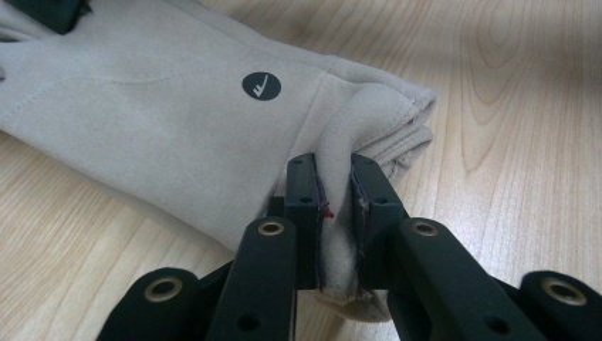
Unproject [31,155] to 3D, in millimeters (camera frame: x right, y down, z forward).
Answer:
(-128, -7, 145)

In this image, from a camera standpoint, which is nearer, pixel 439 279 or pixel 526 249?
pixel 439 279

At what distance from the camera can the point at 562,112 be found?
0.509ft

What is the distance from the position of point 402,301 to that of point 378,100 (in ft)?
0.254

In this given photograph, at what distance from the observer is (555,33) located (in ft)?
0.611

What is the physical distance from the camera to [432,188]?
13.4 centimetres

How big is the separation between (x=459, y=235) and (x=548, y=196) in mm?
46

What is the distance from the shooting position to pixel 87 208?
0.131 metres

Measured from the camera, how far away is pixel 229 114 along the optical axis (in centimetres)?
13.1

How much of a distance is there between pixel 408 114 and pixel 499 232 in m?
0.060

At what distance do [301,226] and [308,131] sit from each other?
2.23 inches

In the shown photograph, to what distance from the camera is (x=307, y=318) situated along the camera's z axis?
0.335ft

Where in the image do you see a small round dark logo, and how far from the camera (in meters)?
(261, 85), 0.142 meters

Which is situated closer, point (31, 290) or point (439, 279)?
point (439, 279)

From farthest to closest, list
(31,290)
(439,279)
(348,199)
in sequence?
(31,290) > (348,199) > (439,279)

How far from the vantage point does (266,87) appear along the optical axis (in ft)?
0.465

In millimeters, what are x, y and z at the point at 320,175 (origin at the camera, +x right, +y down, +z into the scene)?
(6, 1, 98)

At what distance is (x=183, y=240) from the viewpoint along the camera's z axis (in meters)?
0.113
